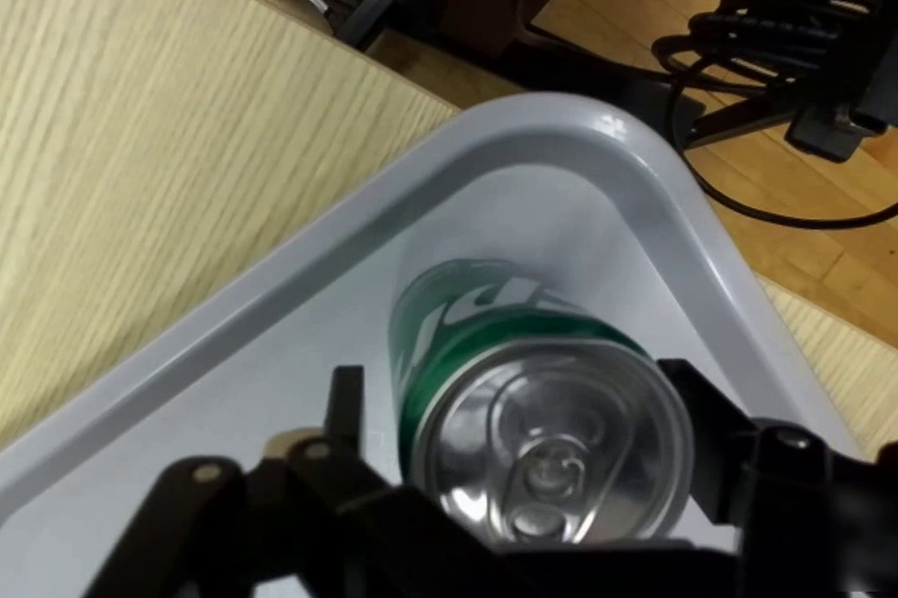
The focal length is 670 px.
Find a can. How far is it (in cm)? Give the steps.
Position in the image: (546, 446)
Edges: (398, 408), (674, 391)
Apparent span = sqrt((674 - 398)^2 + (408 - 391)^2) = 277 px
Physical span ≈ 5.4 cm
Depth = focal length * physical span / apparent span = 670 * 5.4 / 277 = 13.1 cm
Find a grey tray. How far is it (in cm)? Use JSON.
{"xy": [546, 186], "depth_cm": 21.9}
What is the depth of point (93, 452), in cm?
23.4
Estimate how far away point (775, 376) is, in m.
0.22
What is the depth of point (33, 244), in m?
0.22
